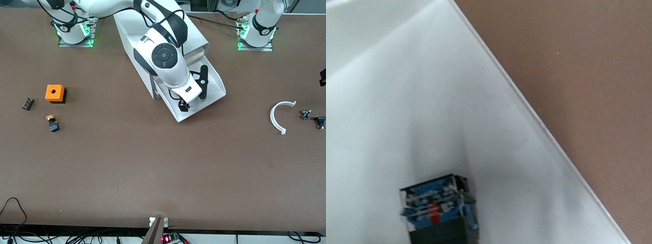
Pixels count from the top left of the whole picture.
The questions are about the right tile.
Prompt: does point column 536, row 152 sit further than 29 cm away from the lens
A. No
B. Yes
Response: A

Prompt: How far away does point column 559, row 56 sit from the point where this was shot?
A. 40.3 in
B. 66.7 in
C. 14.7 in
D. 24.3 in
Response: C

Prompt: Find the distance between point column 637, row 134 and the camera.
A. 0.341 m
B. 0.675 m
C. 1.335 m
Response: A

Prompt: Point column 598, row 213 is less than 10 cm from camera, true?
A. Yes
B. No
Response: B

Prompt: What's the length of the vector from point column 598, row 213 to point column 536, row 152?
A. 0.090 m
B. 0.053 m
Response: B

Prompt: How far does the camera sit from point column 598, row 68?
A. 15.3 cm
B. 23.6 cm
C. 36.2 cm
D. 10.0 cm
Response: C

